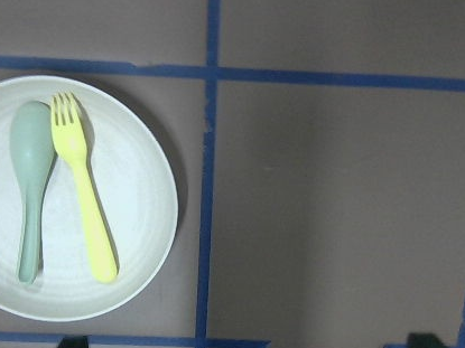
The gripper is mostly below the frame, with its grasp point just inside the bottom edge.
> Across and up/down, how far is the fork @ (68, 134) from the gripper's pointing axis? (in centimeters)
It's 12.6 cm to the left and 5.2 cm up.
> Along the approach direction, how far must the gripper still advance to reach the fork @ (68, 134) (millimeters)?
262 mm in the pointing direction.
